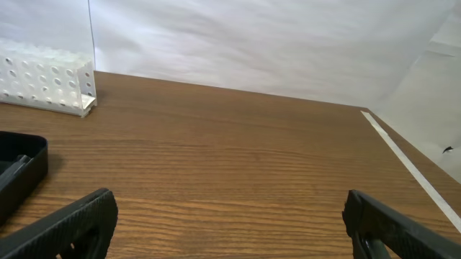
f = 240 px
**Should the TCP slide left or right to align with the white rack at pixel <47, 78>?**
left

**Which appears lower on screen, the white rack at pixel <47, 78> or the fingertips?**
the fingertips

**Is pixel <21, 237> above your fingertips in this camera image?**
no

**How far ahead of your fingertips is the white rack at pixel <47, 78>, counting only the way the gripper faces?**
approximately 288 mm

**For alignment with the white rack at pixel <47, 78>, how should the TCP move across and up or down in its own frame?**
left by 294 mm, down by 27 mm

